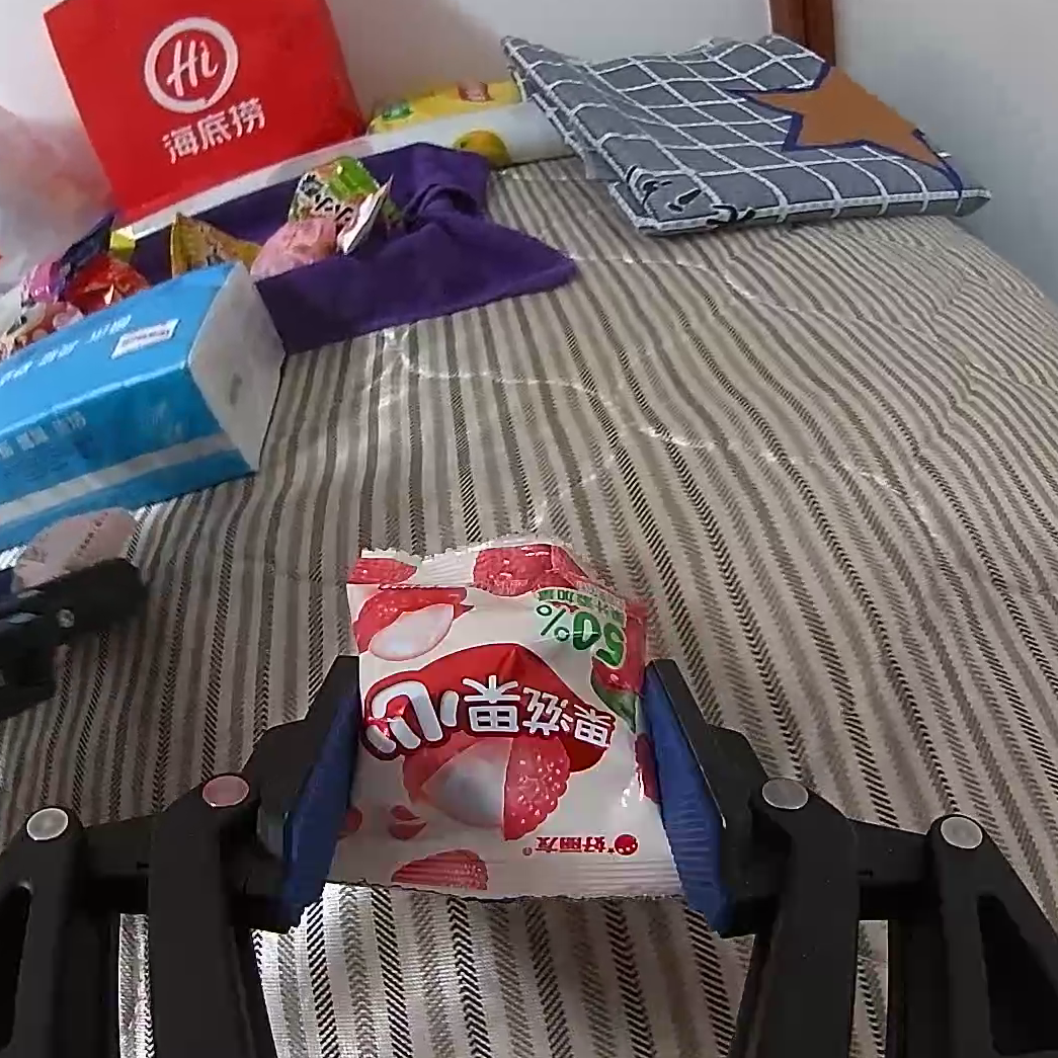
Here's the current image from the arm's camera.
Q1. Which edge of the image, right or left, should be trimmed inward to remove the white-and-red lychee jelly packet at (506, 772) while keeping the blue tissue pack?
A1. right

Q2. If an object sitting exactly at the photo's centre swapped places with the blue tissue pack, which way would the blue tissue pack move, left or right?
A2. right

Q3. If a cord tied at the lens exactly reached the blue tissue pack, would it be too short for the white-and-red lychee jelly packet at (506, 772)?
A3. no

Q4. Treating the image as a 2D array with row 0 at the bottom, is the blue tissue pack in a lower-numbered row than the white-and-red lychee jelly packet at (506, 772)?
A4. no

Q5. Which would a tape measure from the camera show a bigger reading for, the blue tissue pack or the white-and-red lychee jelly packet at (506, 772)?
A5. the blue tissue pack

